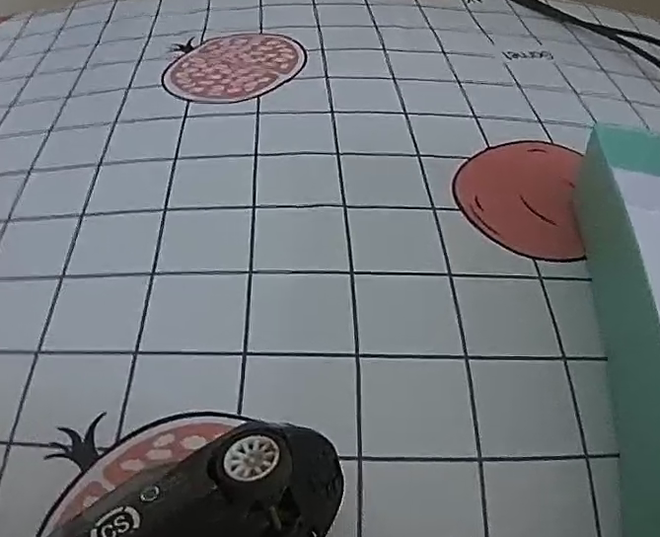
The green-rimmed tray near (645, 380) has a depth from the camera of thirteen centimetres.
Taking depth into account, the green-rimmed tray near (645, 380) and the surface at (276, 346) are nine centimetres apart.
The surface at (459, 302) has a depth from the camera of seventeen centimetres.
Looking through the camera, the surface at (562, 430) is about fourteen centimetres away.
The distance of the surface at (516, 184) from the surface at (243, 29) is about seventeen centimetres.
Along the camera's viewing axis, the surface at (243, 29) is thirty centimetres out.
The surface at (511, 103) has a depth from the camera of twenty-five centimetres.
The distance from the camera to the surface at (516, 184) exceeds that to the surface at (246, 479) by eleven centimetres.
